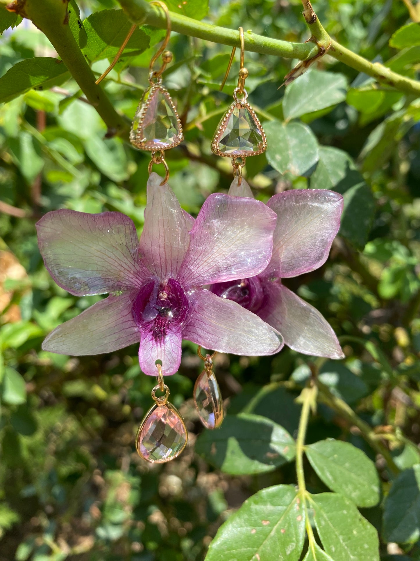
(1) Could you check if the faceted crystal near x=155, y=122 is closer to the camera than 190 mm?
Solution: yes
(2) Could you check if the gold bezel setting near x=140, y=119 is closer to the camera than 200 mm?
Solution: yes
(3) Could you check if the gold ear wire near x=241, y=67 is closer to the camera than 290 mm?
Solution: yes
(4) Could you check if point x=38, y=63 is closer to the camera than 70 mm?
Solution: no
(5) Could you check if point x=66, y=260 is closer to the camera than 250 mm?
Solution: yes
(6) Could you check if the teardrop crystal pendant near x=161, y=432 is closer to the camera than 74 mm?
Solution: no
